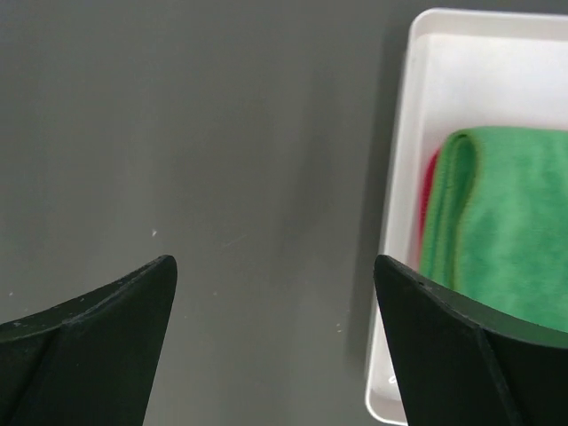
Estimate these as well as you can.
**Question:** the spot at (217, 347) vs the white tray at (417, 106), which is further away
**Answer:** Probably the spot at (217, 347).

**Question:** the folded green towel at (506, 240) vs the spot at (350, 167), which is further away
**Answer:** Probably the spot at (350, 167).

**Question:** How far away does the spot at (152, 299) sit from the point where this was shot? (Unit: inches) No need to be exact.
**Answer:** It's about 5 inches away.

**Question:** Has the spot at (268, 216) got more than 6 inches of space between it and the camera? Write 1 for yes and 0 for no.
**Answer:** 1

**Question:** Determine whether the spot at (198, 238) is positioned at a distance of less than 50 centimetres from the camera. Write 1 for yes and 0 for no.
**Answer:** 1

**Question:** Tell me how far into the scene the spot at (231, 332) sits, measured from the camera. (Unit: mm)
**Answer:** Around 303 millimetres.

